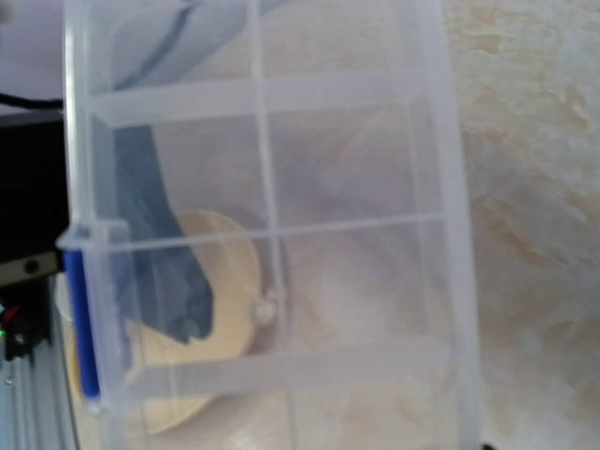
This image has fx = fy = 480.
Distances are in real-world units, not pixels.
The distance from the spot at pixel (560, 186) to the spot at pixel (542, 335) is 11 centimetres.
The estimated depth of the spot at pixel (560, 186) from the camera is 31 centimetres.
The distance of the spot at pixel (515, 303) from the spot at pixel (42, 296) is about 49 centimetres.
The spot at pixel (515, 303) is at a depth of 28 centimetres.
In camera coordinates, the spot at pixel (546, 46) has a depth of 38 centimetres.
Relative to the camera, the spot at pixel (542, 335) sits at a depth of 26 centimetres.
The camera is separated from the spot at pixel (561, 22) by 39 centimetres.
